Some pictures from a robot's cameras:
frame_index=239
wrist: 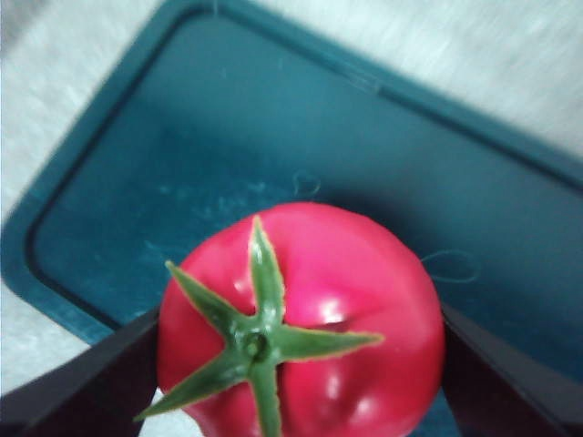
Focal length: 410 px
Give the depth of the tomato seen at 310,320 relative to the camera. 100 mm.
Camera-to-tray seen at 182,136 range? 186 mm.
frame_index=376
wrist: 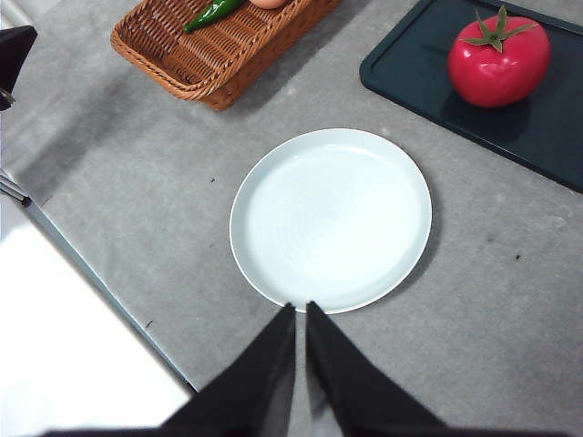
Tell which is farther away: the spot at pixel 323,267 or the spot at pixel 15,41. The spot at pixel 15,41.
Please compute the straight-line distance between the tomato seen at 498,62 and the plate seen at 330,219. 195 mm.
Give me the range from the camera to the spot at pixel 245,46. 431 mm.
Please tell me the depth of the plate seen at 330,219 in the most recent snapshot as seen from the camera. 387 mm.
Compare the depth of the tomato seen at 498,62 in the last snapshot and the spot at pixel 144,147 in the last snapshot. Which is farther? The spot at pixel 144,147 in the last snapshot.
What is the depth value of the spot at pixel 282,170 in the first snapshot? 180 mm.
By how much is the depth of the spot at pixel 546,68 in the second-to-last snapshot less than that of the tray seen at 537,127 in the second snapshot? 192 mm.
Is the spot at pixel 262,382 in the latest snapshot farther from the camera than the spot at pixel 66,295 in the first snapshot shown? No.
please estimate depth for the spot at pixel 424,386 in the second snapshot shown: 313 mm.
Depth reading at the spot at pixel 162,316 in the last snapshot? 391 mm.
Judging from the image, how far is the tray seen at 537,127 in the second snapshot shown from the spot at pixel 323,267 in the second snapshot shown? 232 mm.
